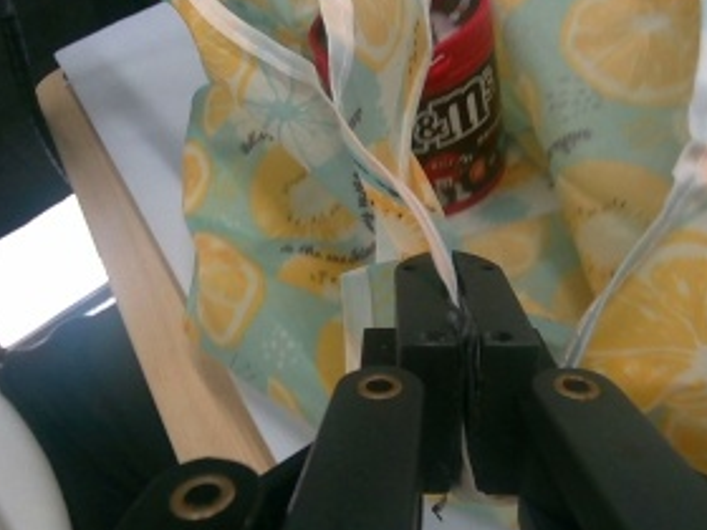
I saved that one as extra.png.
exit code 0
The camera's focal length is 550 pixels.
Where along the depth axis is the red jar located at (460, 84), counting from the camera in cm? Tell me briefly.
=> Roughly 18.0 centimeters from the viewpoint.
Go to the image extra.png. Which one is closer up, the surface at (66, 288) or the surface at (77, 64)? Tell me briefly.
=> That's the surface at (77, 64).
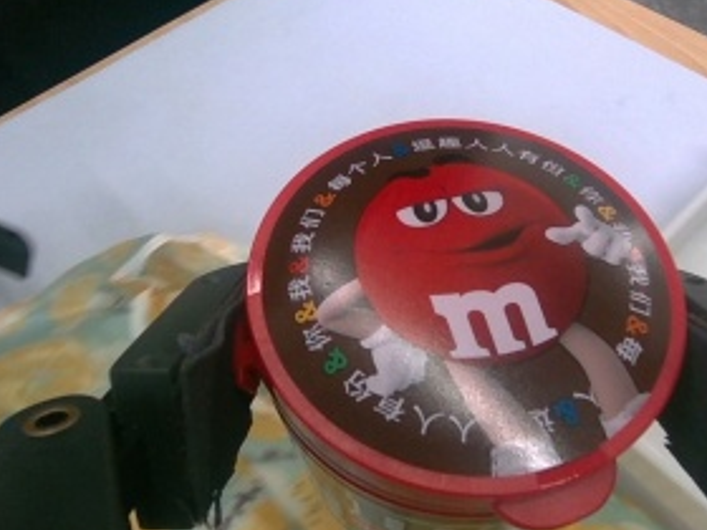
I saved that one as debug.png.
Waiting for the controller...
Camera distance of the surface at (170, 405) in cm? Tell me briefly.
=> It's 6.9 centimeters away.
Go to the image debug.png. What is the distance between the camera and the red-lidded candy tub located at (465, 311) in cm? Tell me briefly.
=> Somewhere near 7.6 centimeters.
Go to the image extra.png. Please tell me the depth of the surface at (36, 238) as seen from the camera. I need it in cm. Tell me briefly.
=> About 127.3 centimeters from the camera.
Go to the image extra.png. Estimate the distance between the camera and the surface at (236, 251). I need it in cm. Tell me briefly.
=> About 19.0 centimeters.
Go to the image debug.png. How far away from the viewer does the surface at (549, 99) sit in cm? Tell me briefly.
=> Maybe 33.7 centimeters.
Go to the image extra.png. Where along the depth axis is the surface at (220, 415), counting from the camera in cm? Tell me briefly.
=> The surface at (220, 415) sits about 20.7 centimeters away.
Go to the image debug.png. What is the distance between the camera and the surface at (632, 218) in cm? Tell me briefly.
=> About 8.4 centimeters.
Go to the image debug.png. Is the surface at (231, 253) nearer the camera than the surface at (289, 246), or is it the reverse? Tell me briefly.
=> Going with the surface at (289, 246).
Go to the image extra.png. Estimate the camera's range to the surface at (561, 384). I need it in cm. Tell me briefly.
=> Estimated at 7.0 centimeters.
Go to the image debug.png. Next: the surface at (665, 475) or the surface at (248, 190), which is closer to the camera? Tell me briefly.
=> The surface at (665, 475).
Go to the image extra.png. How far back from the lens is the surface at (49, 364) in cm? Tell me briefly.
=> It's 38.5 centimeters away.
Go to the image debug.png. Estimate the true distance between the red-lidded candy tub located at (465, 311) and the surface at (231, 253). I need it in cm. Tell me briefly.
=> Straight line: 20.2 centimeters.
